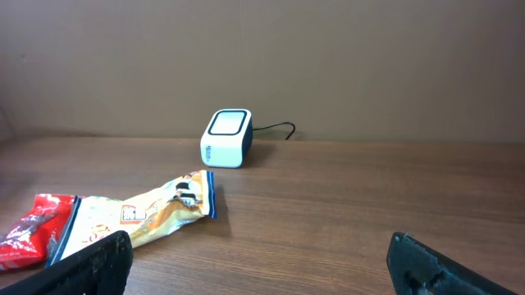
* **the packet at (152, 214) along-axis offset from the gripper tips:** 21.5 cm.
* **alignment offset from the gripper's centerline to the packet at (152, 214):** Left 14.7 cm; down 16.0 cm.
